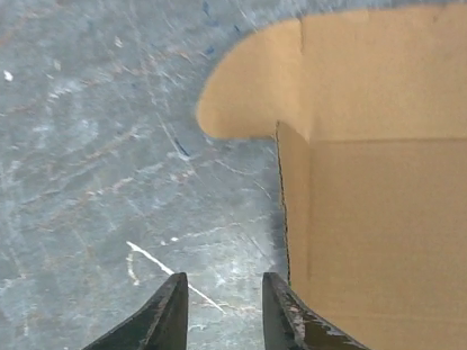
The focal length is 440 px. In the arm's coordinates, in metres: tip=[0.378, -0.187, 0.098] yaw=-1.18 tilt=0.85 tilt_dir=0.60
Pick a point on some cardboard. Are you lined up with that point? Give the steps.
Cardboard: pixel (423, 123)
Going straight down, the gripper lands at: (258, 254)
Offset right in the image ~ 0.080 m
Offset up in the image ~ 0.065 m
Image right, in the arm's axes = (cos(yaw), sin(yaw)) = (cos(-1.18), sin(-1.18)) = (0.381, -0.925)
Image up, in the arm's axes = (-sin(yaw), cos(yaw)) = (0.925, 0.381)
Move = offset right * image right + offset up * image up = 0.080 * (0.381, -0.925) + 0.065 * (0.925, 0.381) = (0.091, -0.049) m
Goal = tip + move = (0.378, -0.187) + (0.091, -0.049) = (0.469, -0.236) m
Length of the move = sqrt(0.091**2 + (-0.049)**2) = 0.103 m
Lined up (within 0.02 m)? 0.103 >= 0.02, so no
